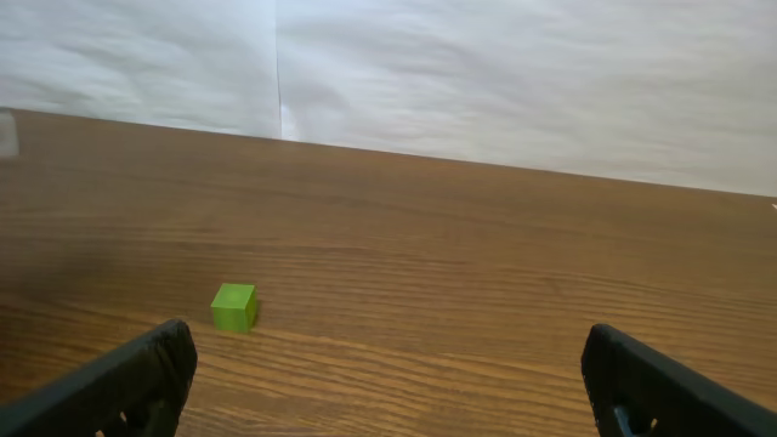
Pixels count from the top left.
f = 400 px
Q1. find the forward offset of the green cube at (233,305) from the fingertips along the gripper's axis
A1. 164 millimeters

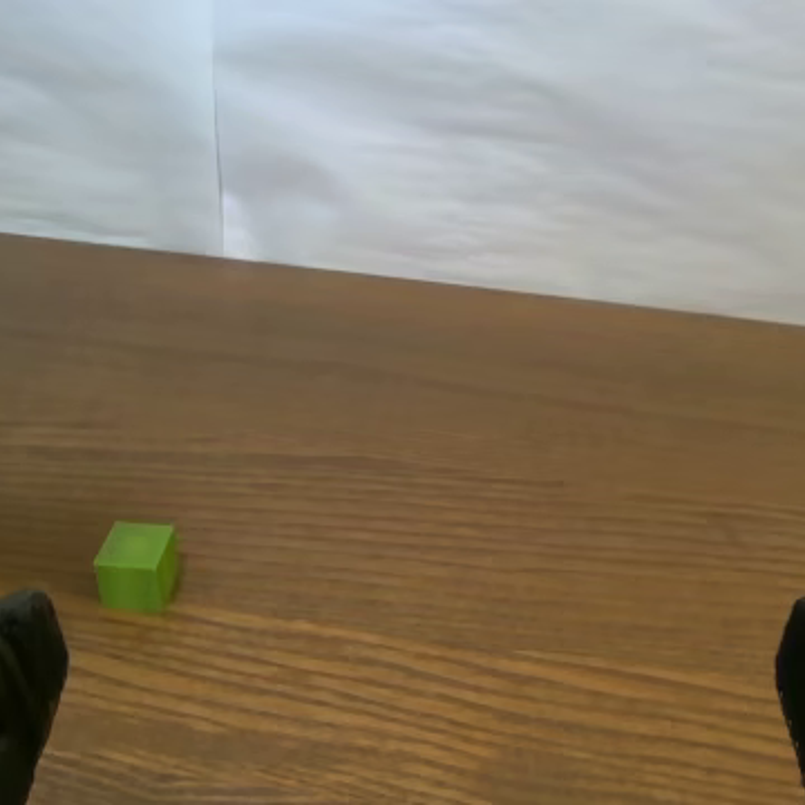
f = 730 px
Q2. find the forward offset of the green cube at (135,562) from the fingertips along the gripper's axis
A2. 164 millimeters

